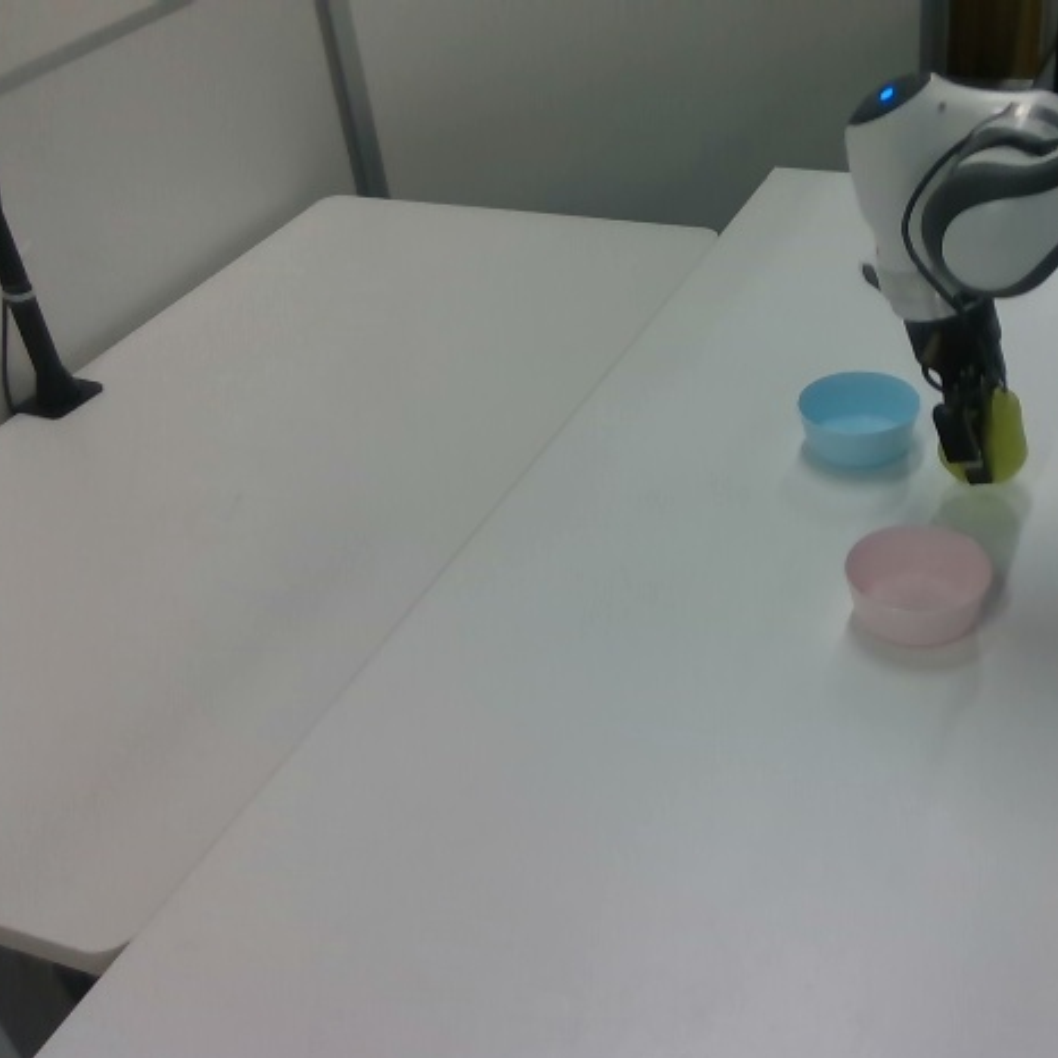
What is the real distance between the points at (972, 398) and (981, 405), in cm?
1.4
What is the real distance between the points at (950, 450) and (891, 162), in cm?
25.4
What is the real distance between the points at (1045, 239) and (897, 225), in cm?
15.3
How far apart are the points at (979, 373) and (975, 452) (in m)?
0.073
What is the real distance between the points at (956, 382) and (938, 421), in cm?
3.7
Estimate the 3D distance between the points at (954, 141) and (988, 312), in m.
0.154
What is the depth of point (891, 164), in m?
1.037
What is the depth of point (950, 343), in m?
1.132
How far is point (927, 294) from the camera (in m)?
1.099
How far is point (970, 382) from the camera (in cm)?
116.0
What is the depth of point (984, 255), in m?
0.957
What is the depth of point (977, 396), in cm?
117.4
